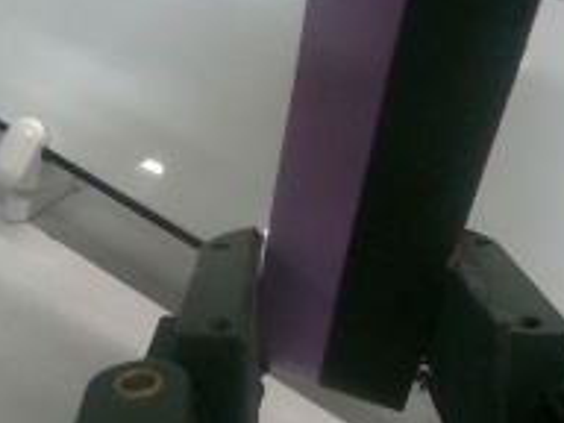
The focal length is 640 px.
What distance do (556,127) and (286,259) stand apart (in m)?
0.116

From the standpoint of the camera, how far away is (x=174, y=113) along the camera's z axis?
7.64 inches

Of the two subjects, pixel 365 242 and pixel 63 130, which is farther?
pixel 63 130

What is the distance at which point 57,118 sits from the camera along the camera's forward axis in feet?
0.664

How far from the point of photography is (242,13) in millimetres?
192

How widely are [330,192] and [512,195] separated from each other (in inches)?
4.27

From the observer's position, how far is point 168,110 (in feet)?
0.638

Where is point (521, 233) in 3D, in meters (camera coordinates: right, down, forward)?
(0.064, 0.006, 0.170)

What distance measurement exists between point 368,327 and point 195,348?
2.6 centimetres

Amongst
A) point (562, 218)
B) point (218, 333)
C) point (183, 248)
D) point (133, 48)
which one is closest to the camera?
point (218, 333)

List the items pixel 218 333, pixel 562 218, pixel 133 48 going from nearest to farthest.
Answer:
1. pixel 218 333
2. pixel 562 218
3. pixel 133 48

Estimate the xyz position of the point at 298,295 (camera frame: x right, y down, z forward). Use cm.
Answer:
(0.2, 1.1, 8.4)

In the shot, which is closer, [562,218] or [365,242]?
[365,242]

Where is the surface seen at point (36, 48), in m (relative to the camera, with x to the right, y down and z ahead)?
(-0.078, -0.052, 0.206)

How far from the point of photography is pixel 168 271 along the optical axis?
0.215m

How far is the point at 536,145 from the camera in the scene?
17.1 centimetres

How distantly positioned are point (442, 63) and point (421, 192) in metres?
0.015

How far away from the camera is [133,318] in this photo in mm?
198

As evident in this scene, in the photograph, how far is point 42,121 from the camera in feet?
0.667

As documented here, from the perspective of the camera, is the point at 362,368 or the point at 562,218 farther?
the point at 562,218

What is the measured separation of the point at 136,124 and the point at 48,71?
35 mm

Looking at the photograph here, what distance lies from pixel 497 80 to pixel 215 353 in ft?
0.141

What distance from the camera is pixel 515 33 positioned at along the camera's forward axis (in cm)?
6.8
